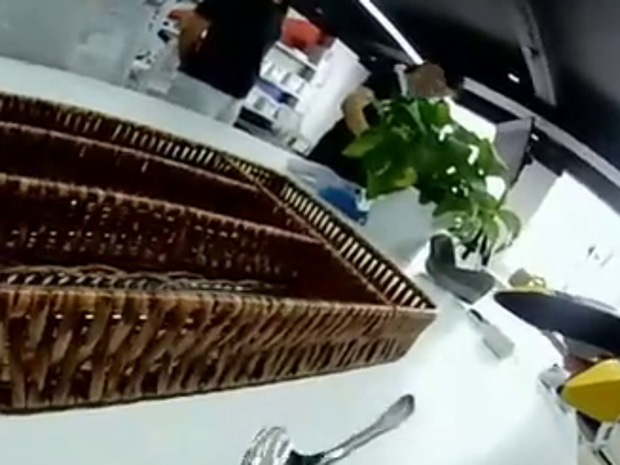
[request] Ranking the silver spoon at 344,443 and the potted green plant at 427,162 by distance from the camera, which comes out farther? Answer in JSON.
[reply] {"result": "potted green plant"}
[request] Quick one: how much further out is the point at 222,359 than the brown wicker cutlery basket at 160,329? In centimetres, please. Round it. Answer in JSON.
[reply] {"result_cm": 3}
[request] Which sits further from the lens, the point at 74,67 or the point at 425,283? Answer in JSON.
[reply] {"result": "point at 74,67"}
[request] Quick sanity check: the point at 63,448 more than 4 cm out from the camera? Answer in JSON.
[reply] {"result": true}
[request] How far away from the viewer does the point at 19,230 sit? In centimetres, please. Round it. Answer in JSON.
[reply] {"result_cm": 15}
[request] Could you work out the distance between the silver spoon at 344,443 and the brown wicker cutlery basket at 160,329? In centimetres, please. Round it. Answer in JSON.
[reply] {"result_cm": 12}
